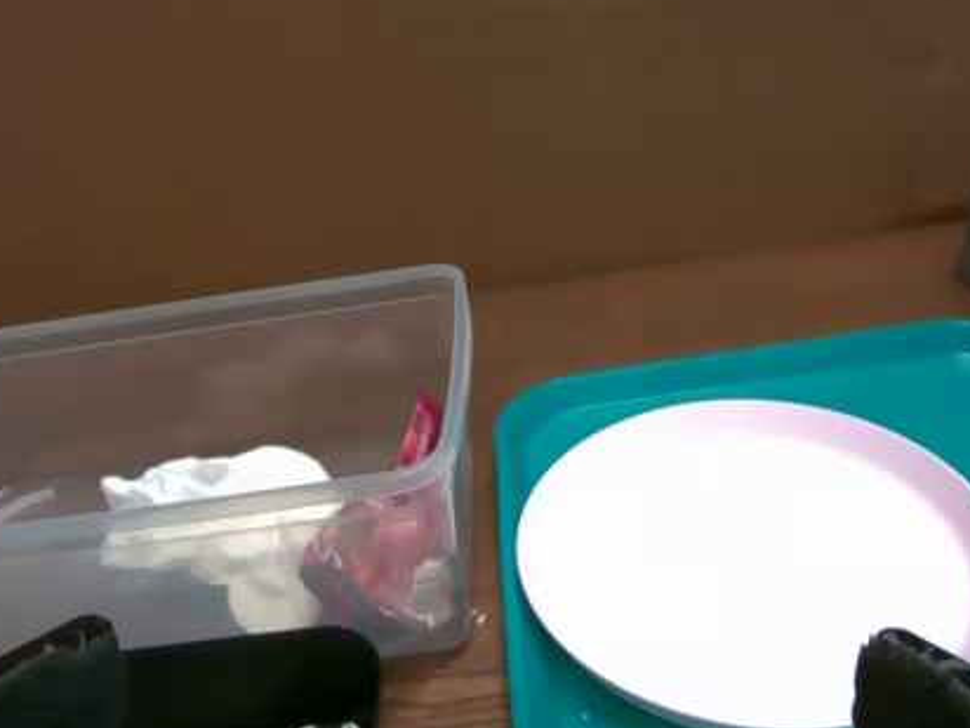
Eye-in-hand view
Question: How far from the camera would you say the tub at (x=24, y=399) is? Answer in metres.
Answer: Close to 0.428 m.

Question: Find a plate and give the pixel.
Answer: (x=766, y=561)

